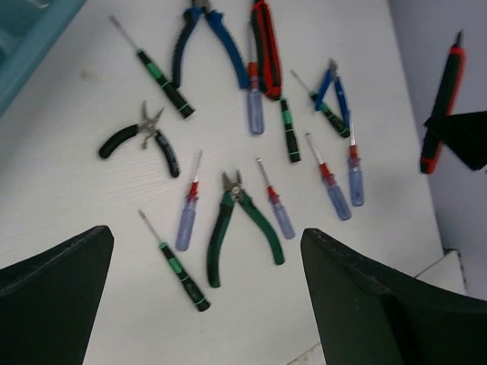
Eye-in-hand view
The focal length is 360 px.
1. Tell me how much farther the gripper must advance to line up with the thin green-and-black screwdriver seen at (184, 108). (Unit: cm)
27.8
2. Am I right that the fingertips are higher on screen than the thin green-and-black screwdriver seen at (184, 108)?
no
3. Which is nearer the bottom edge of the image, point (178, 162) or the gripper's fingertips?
the gripper's fingertips
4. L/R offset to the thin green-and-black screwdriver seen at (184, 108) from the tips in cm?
4.1 left
